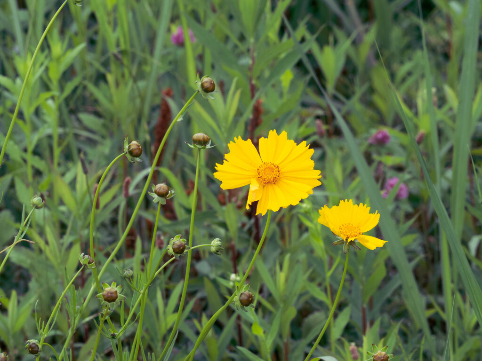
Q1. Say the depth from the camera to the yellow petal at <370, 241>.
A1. Approximately 38.9 cm.

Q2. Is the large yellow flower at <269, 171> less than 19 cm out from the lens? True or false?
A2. false

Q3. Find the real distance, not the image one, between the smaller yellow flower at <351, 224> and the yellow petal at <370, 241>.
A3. Looks like 1.5 cm.

